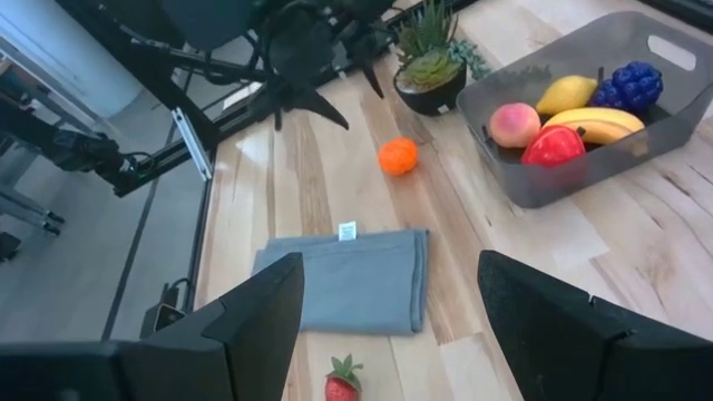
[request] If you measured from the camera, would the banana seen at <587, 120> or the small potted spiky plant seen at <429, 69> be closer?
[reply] The banana.
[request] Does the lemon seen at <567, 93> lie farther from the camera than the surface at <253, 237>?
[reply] No.
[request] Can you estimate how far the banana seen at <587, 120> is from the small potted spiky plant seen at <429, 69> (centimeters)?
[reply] 19.7cm.
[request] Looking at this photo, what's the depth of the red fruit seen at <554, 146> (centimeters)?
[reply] 34.6cm.
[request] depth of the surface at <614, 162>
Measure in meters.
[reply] 0.338m.
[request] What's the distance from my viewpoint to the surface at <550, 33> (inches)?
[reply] 20.4in.
